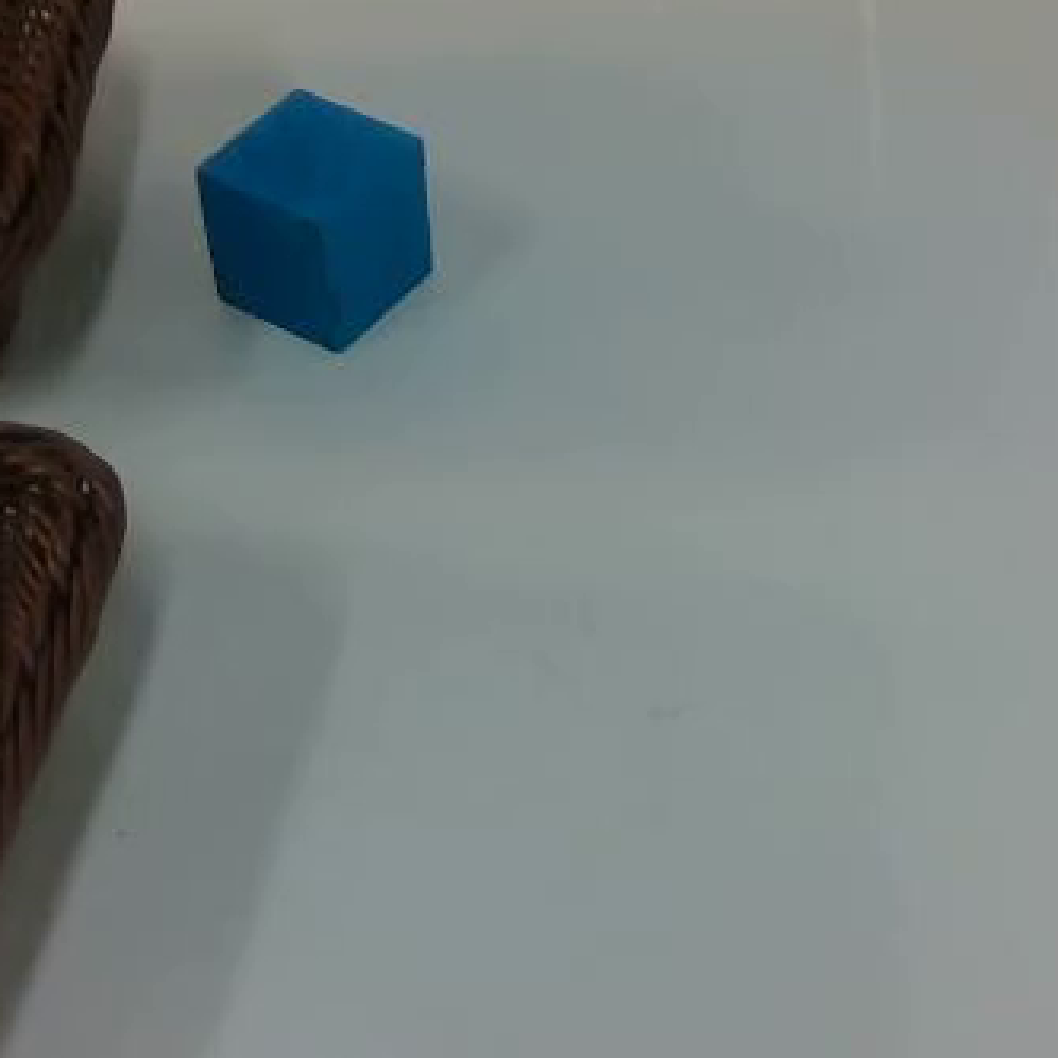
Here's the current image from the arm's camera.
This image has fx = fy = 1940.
how wide the blue cube is? A rough figure will do. Tell me briefly.
Edge to edge, the blue cube spans 77 mm.

